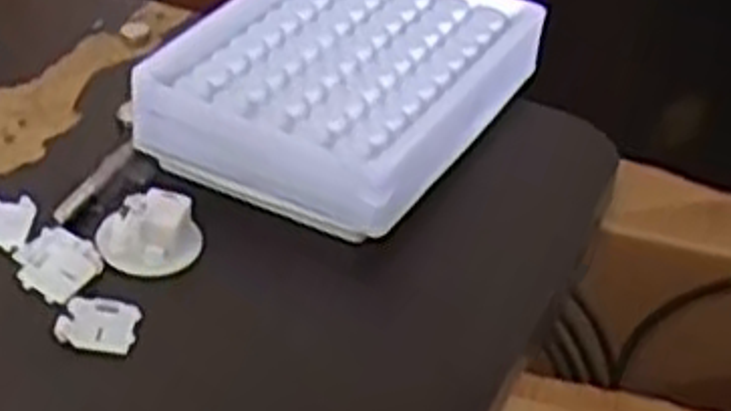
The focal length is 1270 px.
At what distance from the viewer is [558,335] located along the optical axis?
0.642 m

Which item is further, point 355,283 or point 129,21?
point 129,21

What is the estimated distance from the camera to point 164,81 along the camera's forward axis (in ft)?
1.380

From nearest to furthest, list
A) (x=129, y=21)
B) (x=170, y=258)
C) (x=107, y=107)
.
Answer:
(x=170, y=258)
(x=107, y=107)
(x=129, y=21)

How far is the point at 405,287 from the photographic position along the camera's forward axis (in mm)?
394

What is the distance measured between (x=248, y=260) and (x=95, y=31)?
147 mm

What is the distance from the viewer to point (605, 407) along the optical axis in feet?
2.000

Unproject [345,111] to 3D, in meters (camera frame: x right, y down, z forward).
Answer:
(-0.007, -0.031, 0.423)

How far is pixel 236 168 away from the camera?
41.7 centimetres

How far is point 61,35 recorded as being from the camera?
0.510 m

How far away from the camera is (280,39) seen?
458mm

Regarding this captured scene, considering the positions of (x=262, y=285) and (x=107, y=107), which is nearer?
(x=262, y=285)

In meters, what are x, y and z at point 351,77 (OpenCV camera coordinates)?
(-0.005, -0.044, 0.440)

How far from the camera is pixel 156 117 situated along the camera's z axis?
42.5cm

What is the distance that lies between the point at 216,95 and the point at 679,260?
0.336 metres

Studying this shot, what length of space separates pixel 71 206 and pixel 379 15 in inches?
5.42

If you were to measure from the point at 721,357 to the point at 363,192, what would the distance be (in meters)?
0.388

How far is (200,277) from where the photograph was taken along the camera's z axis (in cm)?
40.2

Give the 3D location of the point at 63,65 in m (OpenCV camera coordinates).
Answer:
(-0.117, -0.054, 0.491)

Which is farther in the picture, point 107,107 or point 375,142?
point 107,107

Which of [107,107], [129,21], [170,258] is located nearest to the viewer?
[170,258]

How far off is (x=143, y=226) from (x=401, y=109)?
9.4cm

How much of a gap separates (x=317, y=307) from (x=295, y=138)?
0.054 metres
